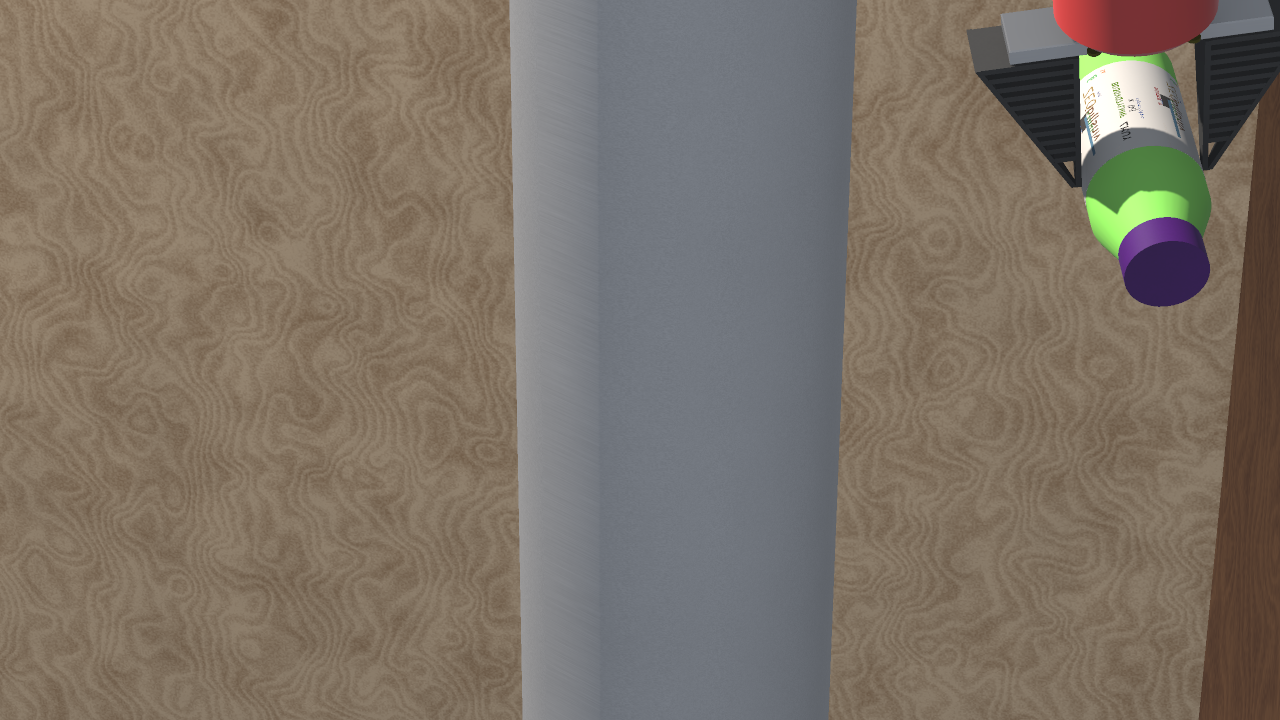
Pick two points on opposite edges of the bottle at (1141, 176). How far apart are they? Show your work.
Physical span ≈ 4.3 cm
Endpoints: (1082, 191), (1200, 162)
Span in pixels = √((1200 - 1082)² + (191 - 162)²) = 122 px
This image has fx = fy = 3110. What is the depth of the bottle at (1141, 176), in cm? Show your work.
Distance = focal length · physical span / span in pixels = 3110 · 4.3 / 122 = 109.6 cm
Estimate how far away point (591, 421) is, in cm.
67.4
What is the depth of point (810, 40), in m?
0.636
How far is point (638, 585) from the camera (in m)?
0.690
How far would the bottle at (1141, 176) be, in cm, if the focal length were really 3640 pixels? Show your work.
Distance = focal length · physical span / span in pixels = 3640 · 4.3 / 122 = 128.3 cm
